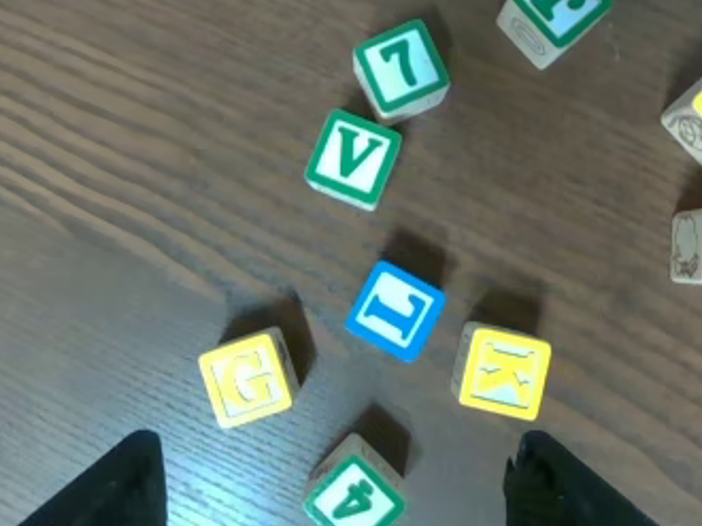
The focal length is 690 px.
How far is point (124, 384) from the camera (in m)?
0.30
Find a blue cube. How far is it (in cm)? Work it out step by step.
Pixel: (398, 307)
Edge pixels: (362, 294), (430, 330)
Span in the image = sqrt((430 - 362)^2 + (330 - 294)^2) = 77 px
Actual span ≈ 2.9 cm
Depth = focal length * actual span / span in the image = 690 * 2.9 / 77 = 26.0 cm
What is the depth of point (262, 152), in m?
0.30
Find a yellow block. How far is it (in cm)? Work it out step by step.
Pixel: (247, 367)
Edge pixels: (210, 392), (290, 365)
Span in the image = sqrt((290 - 210)^2 + (392 - 365)^2) = 84 px
Actual span ≈ 3.3 cm
Depth = focal length * actual span / span in the image = 690 * 3.3 / 84 = 27.1 cm
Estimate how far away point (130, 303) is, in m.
0.30
